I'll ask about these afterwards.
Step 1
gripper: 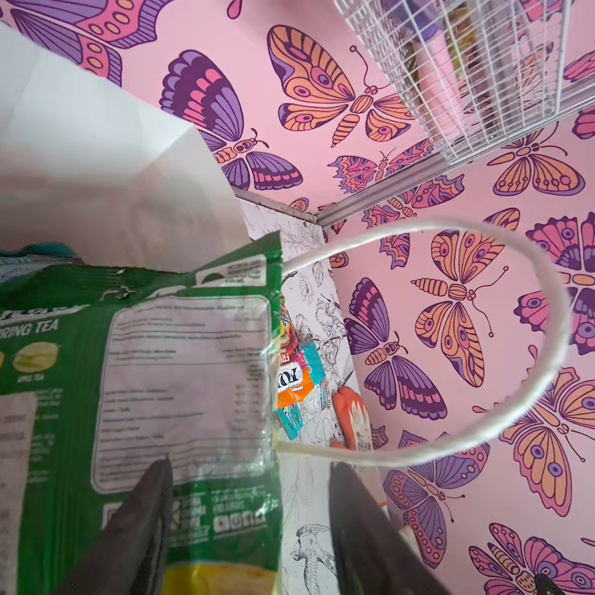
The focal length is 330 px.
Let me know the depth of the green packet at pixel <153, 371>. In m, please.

0.110 metres

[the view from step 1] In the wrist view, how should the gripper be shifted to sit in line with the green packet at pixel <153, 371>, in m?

0.030 metres left; 0.016 metres up

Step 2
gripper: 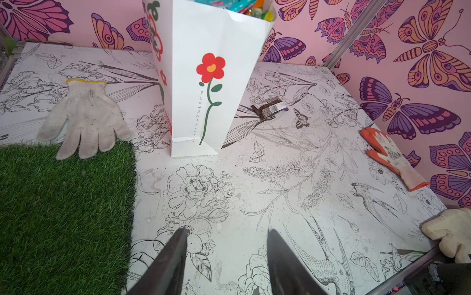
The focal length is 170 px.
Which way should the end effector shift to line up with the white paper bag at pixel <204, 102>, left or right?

left

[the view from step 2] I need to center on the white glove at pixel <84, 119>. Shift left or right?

left

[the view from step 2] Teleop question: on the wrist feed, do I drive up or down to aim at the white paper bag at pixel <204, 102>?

up

